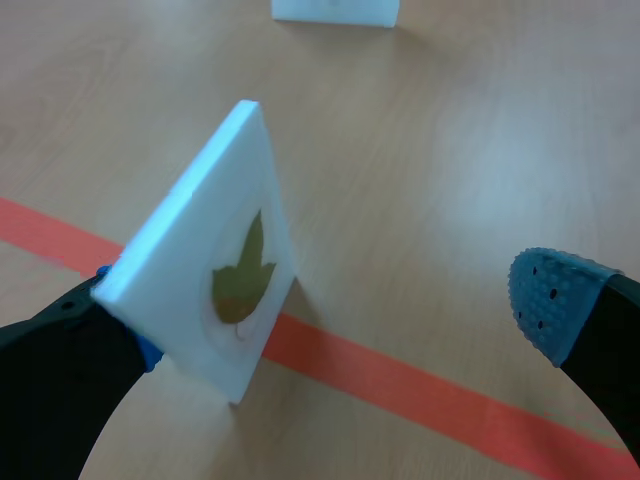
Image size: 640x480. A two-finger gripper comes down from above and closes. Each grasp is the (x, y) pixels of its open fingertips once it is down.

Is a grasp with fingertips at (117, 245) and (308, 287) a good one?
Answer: Yes

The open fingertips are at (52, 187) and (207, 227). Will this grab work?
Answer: No

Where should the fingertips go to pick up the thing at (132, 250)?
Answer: [[163, 390], [276, 153]]

